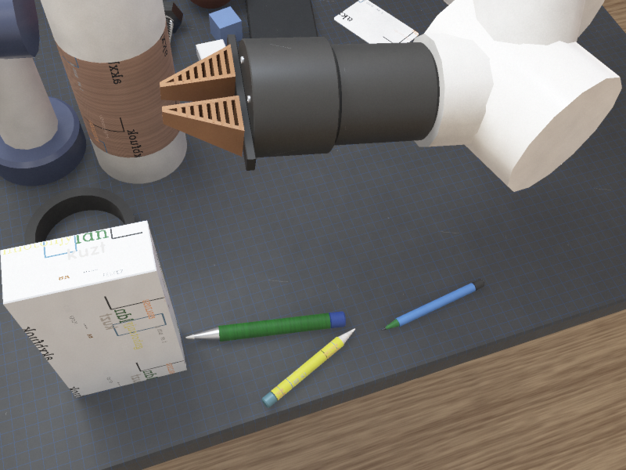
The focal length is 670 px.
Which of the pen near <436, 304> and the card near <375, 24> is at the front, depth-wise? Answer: pen
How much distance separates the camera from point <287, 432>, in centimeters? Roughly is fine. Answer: 123
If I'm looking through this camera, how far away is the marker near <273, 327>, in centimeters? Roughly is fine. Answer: 55
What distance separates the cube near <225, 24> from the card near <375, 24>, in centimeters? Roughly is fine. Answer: 17
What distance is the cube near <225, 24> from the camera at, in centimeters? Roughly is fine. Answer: 72
